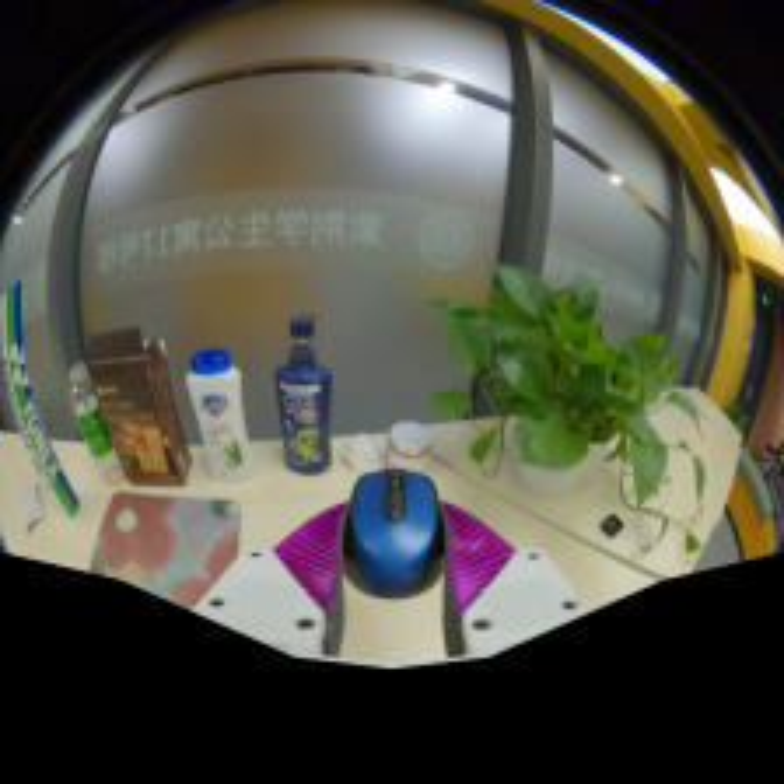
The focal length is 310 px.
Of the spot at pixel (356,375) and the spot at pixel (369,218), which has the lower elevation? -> The spot at pixel (356,375)
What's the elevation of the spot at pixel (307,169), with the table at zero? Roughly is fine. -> 19 inches
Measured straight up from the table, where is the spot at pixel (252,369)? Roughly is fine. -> 4 inches
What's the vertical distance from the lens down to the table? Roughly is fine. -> 14 inches
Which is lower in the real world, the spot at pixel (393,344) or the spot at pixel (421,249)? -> The spot at pixel (393,344)
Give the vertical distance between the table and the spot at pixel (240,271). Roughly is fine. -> 11 inches
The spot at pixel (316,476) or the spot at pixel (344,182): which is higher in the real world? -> The spot at pixel (344,182)
